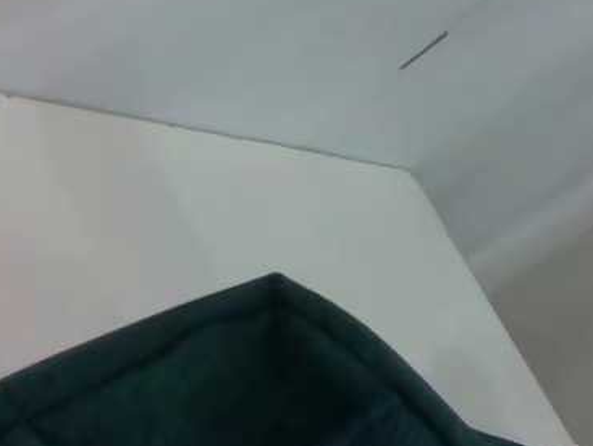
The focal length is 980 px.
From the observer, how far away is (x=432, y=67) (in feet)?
2.388

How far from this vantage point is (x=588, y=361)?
1.587 m

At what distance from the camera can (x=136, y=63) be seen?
54.4cm

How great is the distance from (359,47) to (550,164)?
0.554 meters

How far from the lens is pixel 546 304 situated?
1604 mm

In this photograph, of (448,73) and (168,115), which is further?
(448,73)

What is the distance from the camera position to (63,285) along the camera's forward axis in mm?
472

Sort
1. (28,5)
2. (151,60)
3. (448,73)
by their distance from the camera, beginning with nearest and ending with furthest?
(28,5) < (151,60) < (448,73)

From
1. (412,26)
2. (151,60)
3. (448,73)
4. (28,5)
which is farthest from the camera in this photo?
(448,73)

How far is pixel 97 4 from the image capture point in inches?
18.81

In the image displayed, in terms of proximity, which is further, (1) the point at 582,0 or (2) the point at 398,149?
(2) the point at 398,149

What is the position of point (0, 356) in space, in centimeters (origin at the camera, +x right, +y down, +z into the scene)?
(-12.3, 5.6, 41.8)

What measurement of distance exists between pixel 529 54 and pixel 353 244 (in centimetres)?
21.5

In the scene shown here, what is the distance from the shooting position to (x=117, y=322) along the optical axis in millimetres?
487

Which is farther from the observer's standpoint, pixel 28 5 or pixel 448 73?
pixel 448 73

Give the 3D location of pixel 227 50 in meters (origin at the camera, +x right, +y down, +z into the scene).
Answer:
(-0.040, -0.100, 0.572)

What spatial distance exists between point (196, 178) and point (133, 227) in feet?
0.295

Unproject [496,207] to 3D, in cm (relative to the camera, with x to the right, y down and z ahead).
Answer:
(24.8, -1.9, 121.0)

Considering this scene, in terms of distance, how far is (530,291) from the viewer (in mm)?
1612

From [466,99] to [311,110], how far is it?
0.181 meters

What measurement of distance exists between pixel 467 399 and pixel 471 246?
593 millimetres

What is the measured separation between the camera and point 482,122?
2.947 ft

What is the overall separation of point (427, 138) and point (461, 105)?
0.050 m
